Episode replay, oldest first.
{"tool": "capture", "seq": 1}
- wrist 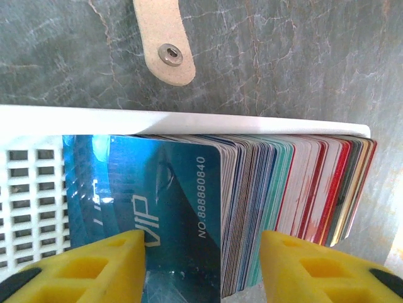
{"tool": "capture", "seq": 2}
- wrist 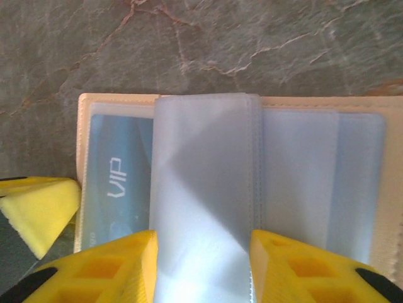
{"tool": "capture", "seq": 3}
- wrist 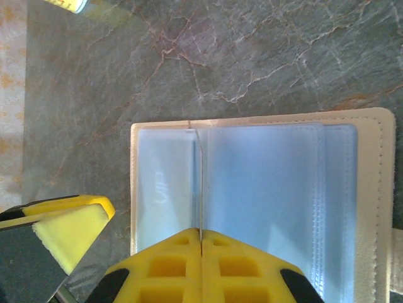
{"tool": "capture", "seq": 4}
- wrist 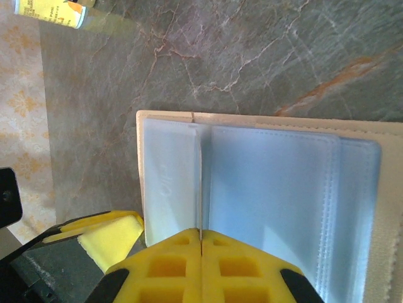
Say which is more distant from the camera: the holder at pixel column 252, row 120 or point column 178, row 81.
Point column 178, row 81.

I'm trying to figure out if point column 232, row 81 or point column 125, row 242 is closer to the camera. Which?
Point column 232, row 81.

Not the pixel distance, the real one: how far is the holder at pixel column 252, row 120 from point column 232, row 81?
Approximately 0.023 metres.

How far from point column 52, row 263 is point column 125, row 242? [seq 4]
Approximately 0.045 metres.

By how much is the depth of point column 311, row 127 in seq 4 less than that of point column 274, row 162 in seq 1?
0.023 metres.

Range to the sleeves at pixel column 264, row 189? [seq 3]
Approximately 0.113 metres.

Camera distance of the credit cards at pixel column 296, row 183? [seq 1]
Approximately 0.131 metres.

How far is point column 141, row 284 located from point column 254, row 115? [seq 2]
Approximately 0.067 metres.

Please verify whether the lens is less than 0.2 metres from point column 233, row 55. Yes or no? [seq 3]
Yes.

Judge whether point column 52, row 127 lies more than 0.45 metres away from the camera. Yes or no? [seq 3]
No.

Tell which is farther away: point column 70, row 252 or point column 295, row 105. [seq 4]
Point column 70, row 252.

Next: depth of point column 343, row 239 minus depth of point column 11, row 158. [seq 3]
Approximately -0.446 metres.

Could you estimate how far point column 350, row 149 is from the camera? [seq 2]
Approximately 0.082 metres.

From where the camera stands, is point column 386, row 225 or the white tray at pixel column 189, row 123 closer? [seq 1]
The white tray at pixel column 189, row 123.

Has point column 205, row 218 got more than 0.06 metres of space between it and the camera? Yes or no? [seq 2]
Yes.

